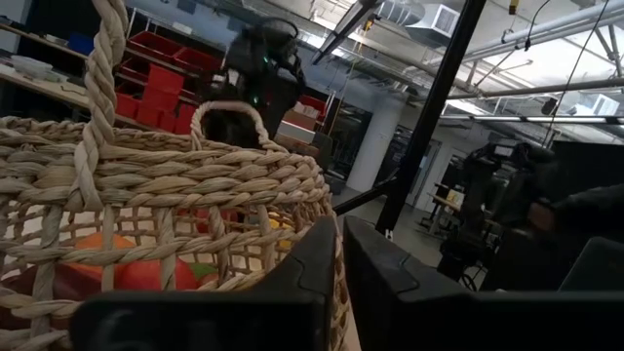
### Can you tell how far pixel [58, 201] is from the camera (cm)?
14.1

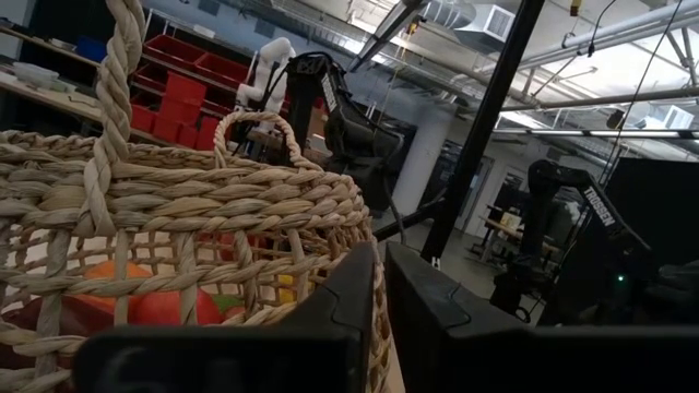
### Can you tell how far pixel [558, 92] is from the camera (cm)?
477.3

